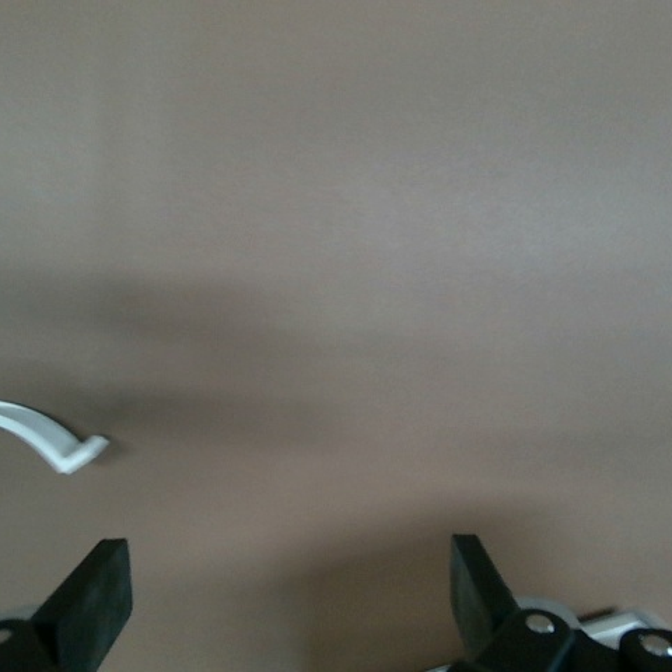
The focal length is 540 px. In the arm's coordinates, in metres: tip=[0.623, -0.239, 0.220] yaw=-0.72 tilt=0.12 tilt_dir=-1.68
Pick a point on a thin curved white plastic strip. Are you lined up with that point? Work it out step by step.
Thin curved white plastic strip: pixel (66, 454)
Spot straight below the gripper: (291, 371)
Offset right in the image ~ -0.155 m
Offset up in the image ~ -0.049 m
Image right, in the arm's axes = (cos(yaw), sin(yaw)) = (cos(-0.72), sin(-0.72)) = (0.752, -0.659)
Image up, in the arm's axes = (-sin(yaw), cos(yaw)) = (0.659, 0.752)
Move = offset right * image right + offset up * image up = -0.155 * (0.752, -0.659) + (-0.049) * (0.659, 0.752) = (-0.149, 0.065) m
Target = tip + move = (0.623, -0.239) + (-0.149, 0.065) = (0.474, -0.174) m
Length of the move = sqrt((-0.149)**2 + 0.065**2) = 0.163 m
Lined up (within 0.02 m)? 0.163 >= 0.02, so no
